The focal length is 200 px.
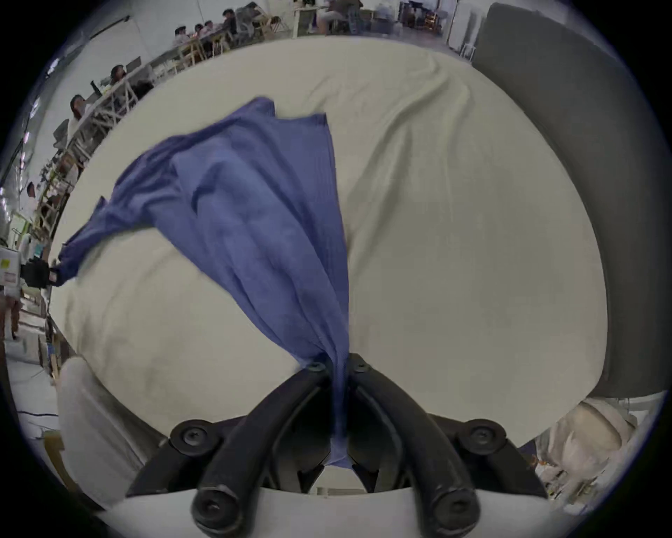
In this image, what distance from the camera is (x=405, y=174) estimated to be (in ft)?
0.70

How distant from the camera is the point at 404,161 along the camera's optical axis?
0.21m

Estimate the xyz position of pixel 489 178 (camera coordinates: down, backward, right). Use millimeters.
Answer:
(-132, -212, 222)

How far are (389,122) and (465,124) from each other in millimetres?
156

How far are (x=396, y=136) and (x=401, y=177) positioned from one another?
66 millimetres

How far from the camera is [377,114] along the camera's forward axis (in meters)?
0.23

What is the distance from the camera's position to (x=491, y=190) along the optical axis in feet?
0.70

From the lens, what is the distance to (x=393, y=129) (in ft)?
0.72

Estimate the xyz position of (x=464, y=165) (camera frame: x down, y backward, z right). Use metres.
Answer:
(-0.142, -0.211, 0.176)

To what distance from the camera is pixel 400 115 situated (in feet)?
0.76

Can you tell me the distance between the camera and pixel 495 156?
215 millimetres

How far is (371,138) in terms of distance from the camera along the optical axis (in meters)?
0.21

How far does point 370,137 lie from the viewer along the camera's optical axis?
21.6 cm

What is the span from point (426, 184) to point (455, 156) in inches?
2.99

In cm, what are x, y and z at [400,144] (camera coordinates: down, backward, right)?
(-15.9, -21.5, 8.2)

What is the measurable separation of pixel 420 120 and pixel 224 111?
1.140 feet
